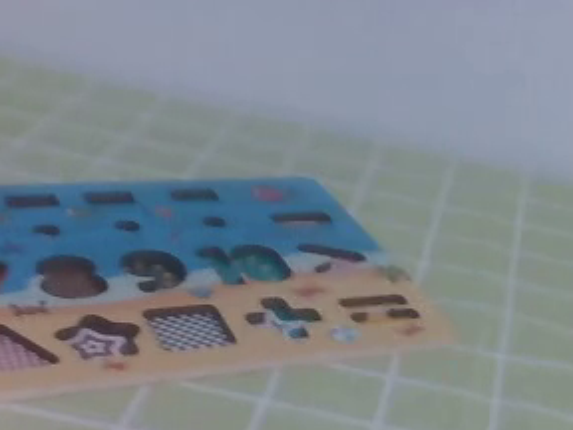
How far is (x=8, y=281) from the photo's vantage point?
0.556m

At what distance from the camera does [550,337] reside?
1.866 feet

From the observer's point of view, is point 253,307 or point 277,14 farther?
point 277,14

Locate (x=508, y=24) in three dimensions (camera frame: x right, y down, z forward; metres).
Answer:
(0.131, -0.113, 0.714)

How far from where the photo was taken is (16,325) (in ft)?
1.714

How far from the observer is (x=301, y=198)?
676 mm

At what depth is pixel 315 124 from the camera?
0.777 meters

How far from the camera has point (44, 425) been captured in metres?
0.462

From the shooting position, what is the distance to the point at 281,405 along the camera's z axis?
1.610 feet

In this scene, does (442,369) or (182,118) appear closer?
(442,369)

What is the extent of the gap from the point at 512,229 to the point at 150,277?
0.712 feet

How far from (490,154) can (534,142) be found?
29mm

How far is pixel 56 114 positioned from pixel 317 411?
32.4 centimetres

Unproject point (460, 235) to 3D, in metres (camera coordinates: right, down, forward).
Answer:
(0.096, 0.011, 0.660)

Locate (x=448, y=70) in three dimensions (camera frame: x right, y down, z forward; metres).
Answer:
(0.099, -0.088, 0.735)

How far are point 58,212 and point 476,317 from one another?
0.218 metres

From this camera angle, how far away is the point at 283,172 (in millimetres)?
705

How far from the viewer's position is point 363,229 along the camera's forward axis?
0.649 m

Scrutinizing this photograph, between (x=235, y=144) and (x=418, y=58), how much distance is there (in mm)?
123

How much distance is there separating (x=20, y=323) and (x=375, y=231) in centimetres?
20.8

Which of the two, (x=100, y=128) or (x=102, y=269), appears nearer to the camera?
(x=102, y=269)
